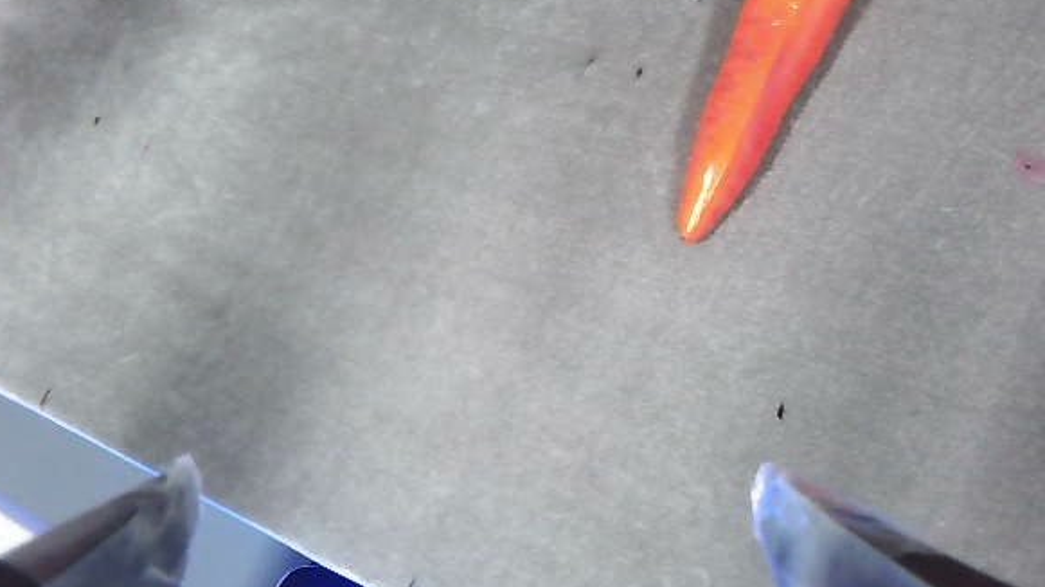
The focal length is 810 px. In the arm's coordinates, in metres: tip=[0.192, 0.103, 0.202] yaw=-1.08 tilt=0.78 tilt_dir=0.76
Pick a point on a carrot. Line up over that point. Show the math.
Carrot: pixel (770, 65)
Going straight down, the gripper lands at: (606, 579)
Error right in the image ≈ 0.079 m
Error up in the image ≈ 0.192 m
Image right, in the arm's axes = (cos(yaw), sin(yaw)) = (cos(-1.08), sin(-1.08)) = (0.471, -0.882)
Image up, in the arm's axes = (-sin(yaw), cos(yaw)) = (0.882, 0.471)
Move = error right * image right + error up * image up = 0.079 * (0.471, -0.882) + 0.192 * (0.882, 0.471) = (0.207, 0.021) m
Goal = tip + move = (0.192, 0.103) + (0.207, 0.021) = (0.399, 0.124) m
Distance to move = sqrt(0.207^2 + 0.021^2) = 0.208 m
Lined up before moving (within 0.02 m)? 0.208 >= 0.02, so no
